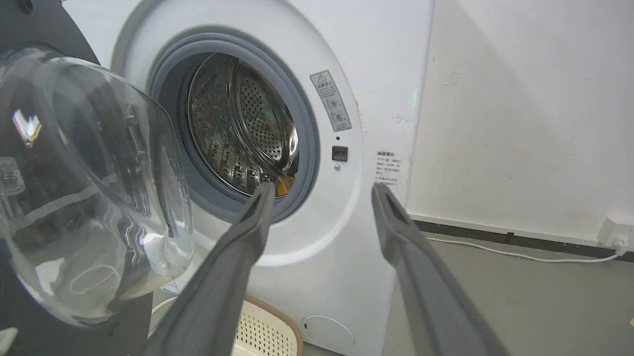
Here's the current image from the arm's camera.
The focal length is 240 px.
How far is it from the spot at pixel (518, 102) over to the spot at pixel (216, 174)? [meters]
about 0.842 m
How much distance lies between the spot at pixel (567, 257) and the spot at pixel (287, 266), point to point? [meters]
about 0.935 m
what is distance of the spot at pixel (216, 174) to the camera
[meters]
about 0.557 m
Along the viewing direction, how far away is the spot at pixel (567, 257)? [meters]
about 0.750 m
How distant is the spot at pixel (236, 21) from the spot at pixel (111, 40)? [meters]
about 0.242 m
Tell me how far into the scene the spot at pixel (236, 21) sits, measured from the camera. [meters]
about 0.323 m
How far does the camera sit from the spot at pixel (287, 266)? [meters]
about 0.455 m
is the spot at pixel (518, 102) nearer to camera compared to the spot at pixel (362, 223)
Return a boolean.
false
